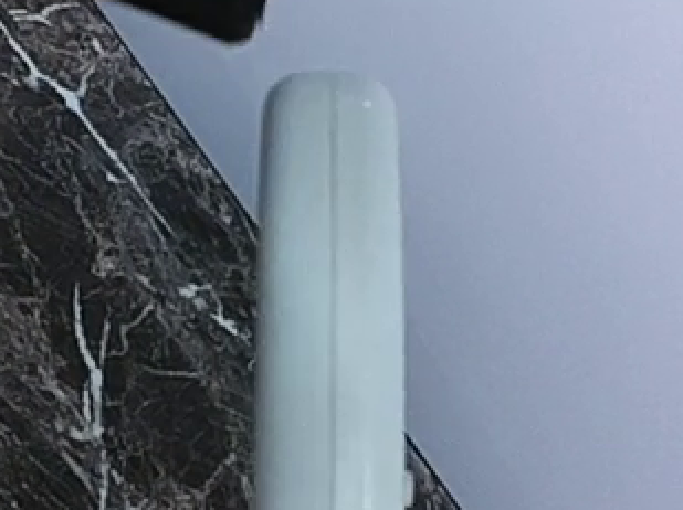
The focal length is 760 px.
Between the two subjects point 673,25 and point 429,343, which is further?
point 429,343

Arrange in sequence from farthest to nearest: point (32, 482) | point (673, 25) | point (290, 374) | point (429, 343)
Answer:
point (429, 343), point (673, 25), point (32, 482), point (290, 374)

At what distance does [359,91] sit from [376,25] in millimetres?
398

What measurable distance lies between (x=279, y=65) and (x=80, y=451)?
0.298 metres

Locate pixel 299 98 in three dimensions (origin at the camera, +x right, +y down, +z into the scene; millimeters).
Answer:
(-5, -19, 91)

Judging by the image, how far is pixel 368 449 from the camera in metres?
0.078

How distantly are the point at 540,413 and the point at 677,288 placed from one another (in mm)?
129

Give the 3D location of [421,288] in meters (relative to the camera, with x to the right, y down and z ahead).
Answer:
(0.054, 0.022, 0.508)

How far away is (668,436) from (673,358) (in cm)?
5.8

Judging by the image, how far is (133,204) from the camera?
16.36 inches

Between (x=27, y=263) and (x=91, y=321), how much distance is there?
0.135ft

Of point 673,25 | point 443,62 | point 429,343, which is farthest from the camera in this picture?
point 429,343

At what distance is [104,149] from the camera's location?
423 millimetres

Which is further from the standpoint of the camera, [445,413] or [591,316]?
[445,413]

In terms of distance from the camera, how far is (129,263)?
38.7cm

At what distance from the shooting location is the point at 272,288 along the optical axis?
0.272ft

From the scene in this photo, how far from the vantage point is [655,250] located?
17.68 inches

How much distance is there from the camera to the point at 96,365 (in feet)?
1.092

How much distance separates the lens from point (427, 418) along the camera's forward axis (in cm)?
53.4

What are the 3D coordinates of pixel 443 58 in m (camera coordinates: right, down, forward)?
(0.064, -0.124, 0.463)

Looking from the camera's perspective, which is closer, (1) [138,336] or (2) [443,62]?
(1) [138,336]

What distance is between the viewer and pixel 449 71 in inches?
18.24

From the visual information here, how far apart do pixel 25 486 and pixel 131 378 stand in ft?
0.283
